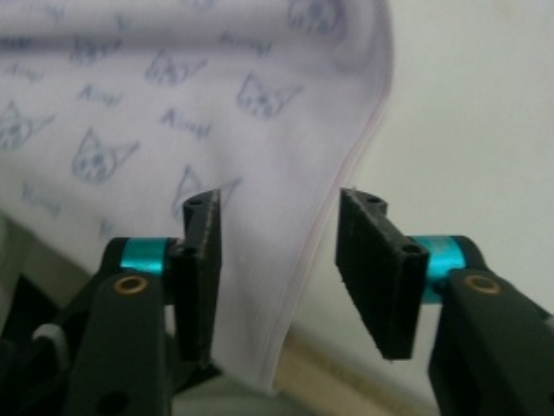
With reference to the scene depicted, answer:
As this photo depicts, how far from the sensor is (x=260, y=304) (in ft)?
0.360

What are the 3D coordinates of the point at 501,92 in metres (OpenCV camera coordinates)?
(0.099, -0.051, 0.176)

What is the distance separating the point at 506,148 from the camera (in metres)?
0.160

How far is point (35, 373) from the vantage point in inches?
2.08

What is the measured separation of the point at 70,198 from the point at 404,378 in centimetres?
13.6

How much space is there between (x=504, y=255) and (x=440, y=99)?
75 mm

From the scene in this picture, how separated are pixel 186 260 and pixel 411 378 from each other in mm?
88

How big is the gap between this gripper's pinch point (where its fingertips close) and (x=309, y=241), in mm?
11

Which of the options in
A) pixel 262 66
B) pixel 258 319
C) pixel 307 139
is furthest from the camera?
pixel 262 66

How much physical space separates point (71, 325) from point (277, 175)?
85 millimetres

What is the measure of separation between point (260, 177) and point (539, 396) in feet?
0.323

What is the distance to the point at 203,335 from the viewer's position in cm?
7.2

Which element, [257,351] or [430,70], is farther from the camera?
[430,70]

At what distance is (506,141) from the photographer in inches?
6.38

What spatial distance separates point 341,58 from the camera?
6.53 inches

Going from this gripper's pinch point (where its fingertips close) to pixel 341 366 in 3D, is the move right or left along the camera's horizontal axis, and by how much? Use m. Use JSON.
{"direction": "right", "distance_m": 0.023}

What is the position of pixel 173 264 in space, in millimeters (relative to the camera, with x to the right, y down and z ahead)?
(-20, 11, 72)

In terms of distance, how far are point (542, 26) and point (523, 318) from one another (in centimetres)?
19.4

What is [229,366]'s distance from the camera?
112 millimetres

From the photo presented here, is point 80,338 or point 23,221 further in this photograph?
point 23,221

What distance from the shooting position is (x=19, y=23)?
0.168 meters

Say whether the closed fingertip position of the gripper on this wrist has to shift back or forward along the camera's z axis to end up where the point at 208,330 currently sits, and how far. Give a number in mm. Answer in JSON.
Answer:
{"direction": "back", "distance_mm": 38}

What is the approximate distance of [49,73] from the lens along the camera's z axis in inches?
6.83

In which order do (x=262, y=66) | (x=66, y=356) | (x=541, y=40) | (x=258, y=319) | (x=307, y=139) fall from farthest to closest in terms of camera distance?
(x=541, y=40) > (x=262, y=66) > (x=307, y=139) > (x=258, y=319) > (x=66, y=356)

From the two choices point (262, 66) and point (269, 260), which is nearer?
point (269, 260)

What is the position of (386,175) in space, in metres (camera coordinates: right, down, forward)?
(0.043, -0.013, 0.155)

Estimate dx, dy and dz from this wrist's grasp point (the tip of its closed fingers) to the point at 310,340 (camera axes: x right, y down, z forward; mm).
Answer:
(13, 37, 17)
